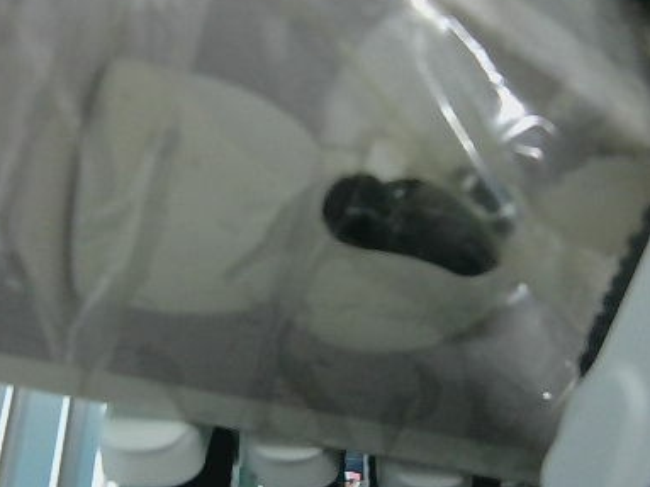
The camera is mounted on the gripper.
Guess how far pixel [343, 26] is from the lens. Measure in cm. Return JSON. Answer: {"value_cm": 11.3}
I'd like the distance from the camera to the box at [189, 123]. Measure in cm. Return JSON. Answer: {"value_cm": 11.6}
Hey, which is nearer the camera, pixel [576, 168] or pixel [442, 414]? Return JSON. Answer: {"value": "pixel [576, 168]"}
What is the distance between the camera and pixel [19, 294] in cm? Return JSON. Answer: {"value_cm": 13.2}
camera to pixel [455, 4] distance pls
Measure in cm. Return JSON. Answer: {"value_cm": 11.3}
